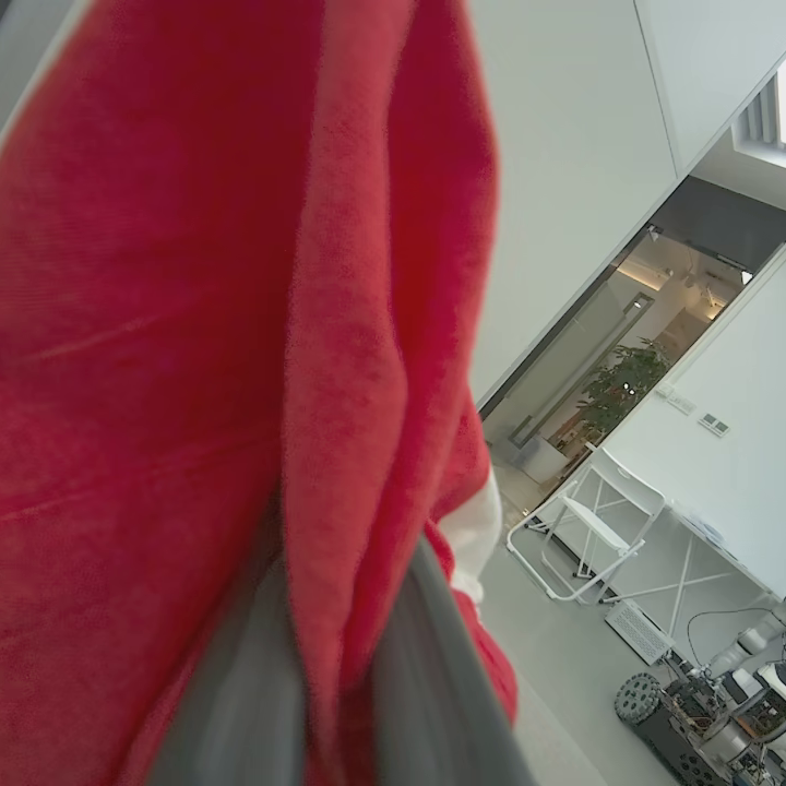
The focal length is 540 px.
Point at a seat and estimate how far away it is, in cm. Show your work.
Location: (603, 471)
Edge pixels: (553, 493), (624, 564)
Span in the image = sqrt((624 - 553)^2 + (564 - 493)^2) = 100 px
Physical span: about 53.6 cm
Distance from the camera = focal length * physical span / span in the image = 540 * 53.6 / 100 = 289.4 cm
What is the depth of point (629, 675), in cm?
245.4
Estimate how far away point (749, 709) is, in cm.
182.9
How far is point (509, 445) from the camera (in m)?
4.402
